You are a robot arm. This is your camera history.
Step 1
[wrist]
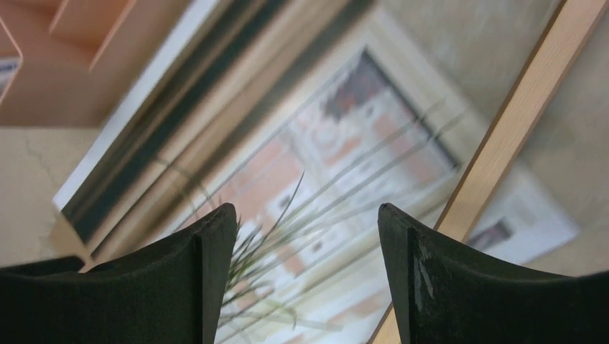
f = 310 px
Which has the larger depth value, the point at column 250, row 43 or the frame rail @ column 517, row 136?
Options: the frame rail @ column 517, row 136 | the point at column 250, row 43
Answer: the point at column 250, row 43
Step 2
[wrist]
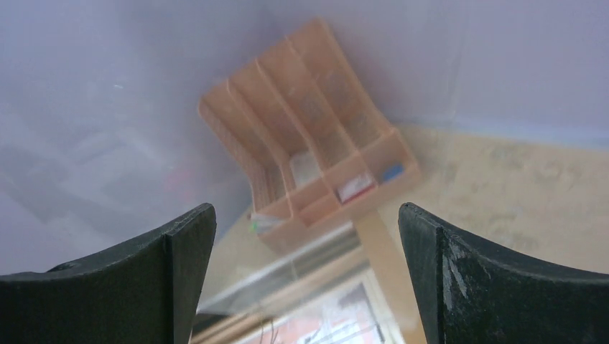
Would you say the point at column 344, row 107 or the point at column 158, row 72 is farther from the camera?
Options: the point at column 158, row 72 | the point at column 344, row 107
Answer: the point at column 344, row 107
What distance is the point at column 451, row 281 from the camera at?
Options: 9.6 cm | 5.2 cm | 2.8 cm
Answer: 9.6 cm
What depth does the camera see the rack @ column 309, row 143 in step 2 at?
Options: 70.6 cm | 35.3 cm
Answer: 70.6 cm
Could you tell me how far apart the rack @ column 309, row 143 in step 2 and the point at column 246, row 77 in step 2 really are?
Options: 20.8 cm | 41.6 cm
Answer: 20.8 cm
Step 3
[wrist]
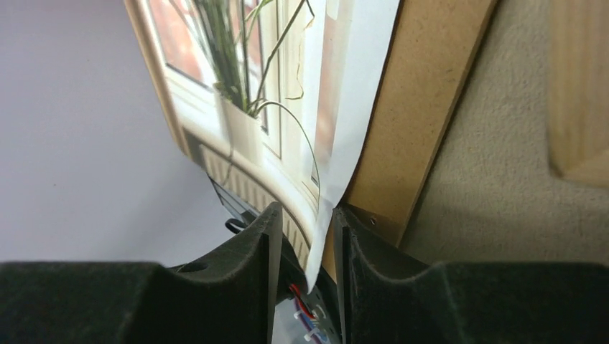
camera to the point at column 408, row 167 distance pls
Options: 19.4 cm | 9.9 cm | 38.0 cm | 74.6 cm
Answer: 9.9 cm
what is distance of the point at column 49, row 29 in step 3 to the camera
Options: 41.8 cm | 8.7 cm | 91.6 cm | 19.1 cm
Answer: 41.8 cm
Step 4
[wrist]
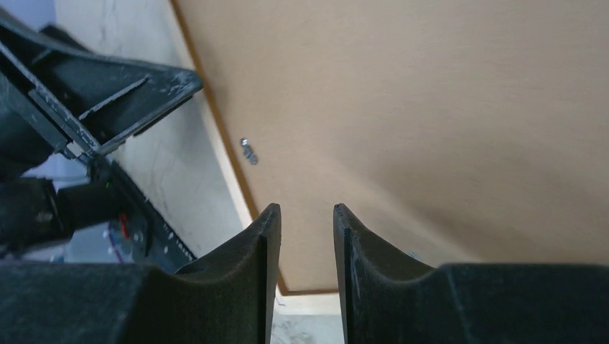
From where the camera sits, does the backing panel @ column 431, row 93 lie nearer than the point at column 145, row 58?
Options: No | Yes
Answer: Yes
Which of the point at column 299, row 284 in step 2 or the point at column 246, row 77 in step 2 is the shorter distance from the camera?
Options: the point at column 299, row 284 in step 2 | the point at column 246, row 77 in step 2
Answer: the point at column 299, row 284 in step 2
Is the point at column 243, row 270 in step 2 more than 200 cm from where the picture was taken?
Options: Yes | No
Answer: No
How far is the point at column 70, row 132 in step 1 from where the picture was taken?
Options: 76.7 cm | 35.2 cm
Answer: 35.2 cm
